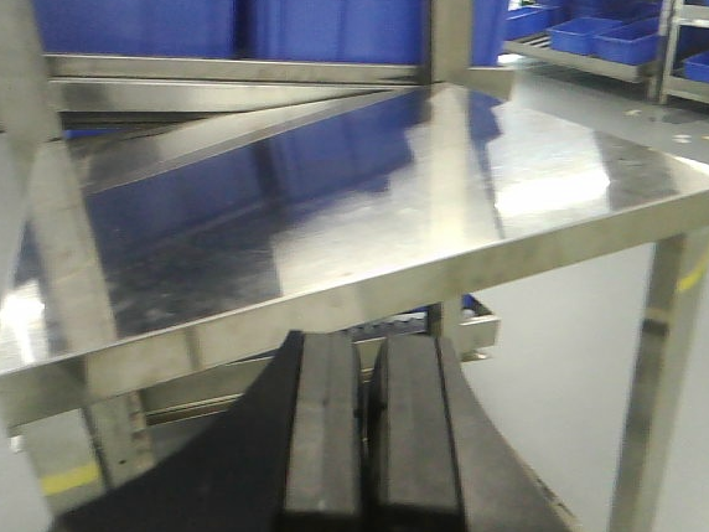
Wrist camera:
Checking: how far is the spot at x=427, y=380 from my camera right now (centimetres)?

10.0 centimetres

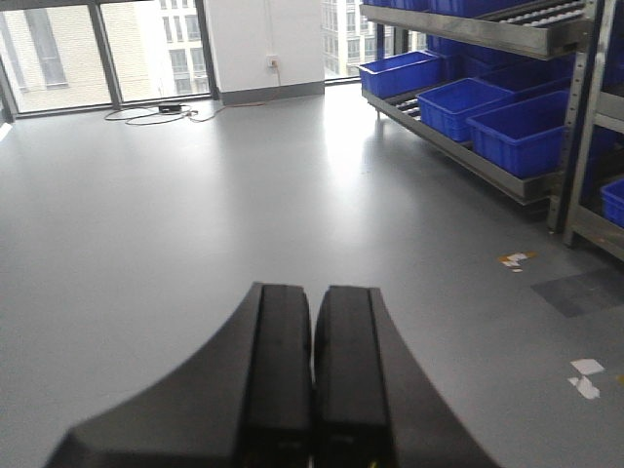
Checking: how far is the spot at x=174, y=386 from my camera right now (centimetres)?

8.3 centimetres

